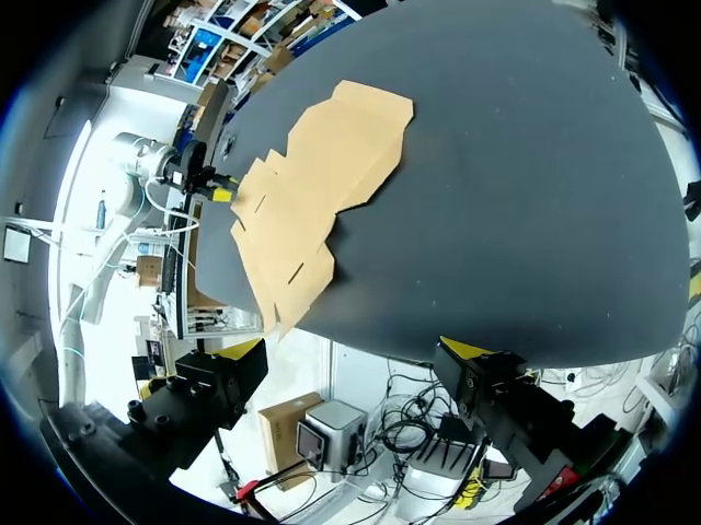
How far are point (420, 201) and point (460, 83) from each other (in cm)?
17.0

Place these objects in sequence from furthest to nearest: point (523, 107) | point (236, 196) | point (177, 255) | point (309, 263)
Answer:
point (177, 255) → point (236, 196) → point (309, 263) → point (523, 107)

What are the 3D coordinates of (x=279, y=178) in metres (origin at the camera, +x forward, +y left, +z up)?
(0.389, 0.135, 0.155)

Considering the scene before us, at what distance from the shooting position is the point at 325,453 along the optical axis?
81.3 centimetres

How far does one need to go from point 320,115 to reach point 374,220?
0.786 ft

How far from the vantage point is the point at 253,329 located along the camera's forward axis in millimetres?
1580

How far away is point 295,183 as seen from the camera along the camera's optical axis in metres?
0.357

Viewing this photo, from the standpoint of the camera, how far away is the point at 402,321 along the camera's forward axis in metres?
0.225

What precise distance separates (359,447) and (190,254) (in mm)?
1523

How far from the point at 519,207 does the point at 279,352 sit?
1710 millimetres

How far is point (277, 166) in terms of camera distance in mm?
400

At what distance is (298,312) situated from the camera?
314 millimetres

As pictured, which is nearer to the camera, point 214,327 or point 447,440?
point 447,440

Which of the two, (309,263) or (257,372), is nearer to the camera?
(257,372)

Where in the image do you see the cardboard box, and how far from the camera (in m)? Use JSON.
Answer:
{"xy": [318, 186], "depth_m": 0.320}

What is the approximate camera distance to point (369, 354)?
101.6 centimetres

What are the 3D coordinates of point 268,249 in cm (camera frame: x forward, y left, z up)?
(38.4, 14.8, 2.3)

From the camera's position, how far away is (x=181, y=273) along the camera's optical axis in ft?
3.802
